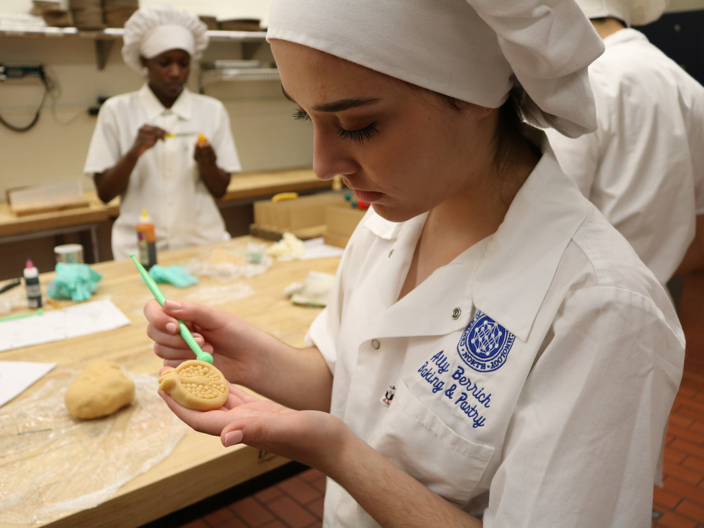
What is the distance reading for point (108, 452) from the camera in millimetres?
1287

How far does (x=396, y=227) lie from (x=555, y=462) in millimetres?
609

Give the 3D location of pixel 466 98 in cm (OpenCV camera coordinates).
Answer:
(17, -25, 88)

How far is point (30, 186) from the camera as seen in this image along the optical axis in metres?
4.62

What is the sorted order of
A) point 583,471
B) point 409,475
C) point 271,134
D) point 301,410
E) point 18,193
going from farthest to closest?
point 271,134 → point 18,193 → point 301,410 → point 409,475 → point 583,471

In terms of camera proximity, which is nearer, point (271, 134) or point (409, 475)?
point (409, 475)

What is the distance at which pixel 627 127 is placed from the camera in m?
1.88

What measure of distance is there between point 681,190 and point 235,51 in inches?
188

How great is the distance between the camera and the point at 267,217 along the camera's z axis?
3270mm

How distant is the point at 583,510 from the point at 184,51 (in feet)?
10.3

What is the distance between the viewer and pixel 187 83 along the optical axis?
5.42 meters

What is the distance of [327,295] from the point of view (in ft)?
7.22

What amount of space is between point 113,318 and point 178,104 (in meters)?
1.80

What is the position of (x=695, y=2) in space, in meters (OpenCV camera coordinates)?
(3.19, -2.43, 5.41)

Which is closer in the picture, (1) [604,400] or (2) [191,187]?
(1) [604,400]

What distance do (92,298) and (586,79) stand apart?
1.99m

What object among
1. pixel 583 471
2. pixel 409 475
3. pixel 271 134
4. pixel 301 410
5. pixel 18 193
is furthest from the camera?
pixel 271 134

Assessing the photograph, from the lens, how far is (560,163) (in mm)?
1868

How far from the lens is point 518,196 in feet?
3.25

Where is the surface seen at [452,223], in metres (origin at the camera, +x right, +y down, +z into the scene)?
(0.19, -0.08, 1.14)

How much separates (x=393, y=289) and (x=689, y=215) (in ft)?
4.36

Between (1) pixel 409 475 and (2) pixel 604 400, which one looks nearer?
(2) pixel 604 400

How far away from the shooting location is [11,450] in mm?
1293
